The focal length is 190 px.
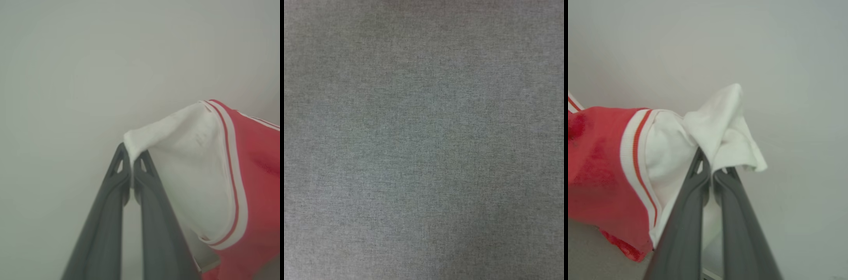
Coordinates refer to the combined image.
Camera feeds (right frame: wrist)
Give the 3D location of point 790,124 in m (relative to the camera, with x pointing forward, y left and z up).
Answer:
(0.287, -0.125, 0.024)

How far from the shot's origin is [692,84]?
0.30 meters

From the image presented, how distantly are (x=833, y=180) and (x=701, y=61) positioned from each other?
0.952 feet

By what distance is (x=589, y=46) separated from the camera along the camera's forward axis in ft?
1.01

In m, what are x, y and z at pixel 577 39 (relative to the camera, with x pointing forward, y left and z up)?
(0.307, 0.217, 0.168)

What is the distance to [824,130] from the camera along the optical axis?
0.912 feet

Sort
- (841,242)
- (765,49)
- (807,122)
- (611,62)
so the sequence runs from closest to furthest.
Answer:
(765,49)
(807,122)
(611,62)
(841,242)

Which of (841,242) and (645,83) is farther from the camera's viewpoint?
(841,242)

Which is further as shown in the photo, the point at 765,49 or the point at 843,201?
the point at 843,201

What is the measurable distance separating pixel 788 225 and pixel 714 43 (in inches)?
14.81

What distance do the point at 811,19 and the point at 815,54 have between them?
4.0 centimetres

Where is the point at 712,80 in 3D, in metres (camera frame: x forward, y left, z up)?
(0.285, -0.007, 0.090)

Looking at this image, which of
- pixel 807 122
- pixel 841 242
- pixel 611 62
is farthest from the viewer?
pixel 841 242

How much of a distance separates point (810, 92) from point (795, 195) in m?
0.20

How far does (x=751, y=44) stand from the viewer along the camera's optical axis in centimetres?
24.7

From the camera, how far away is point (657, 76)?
0.998 feet

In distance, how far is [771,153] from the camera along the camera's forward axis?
32.0cm

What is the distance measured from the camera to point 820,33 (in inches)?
8.74

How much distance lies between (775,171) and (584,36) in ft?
1.29

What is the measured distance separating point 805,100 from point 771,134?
0.233 feet

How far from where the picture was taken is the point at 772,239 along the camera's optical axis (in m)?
0.43

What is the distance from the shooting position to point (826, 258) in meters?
0.41

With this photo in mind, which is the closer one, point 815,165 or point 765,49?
point 765,49
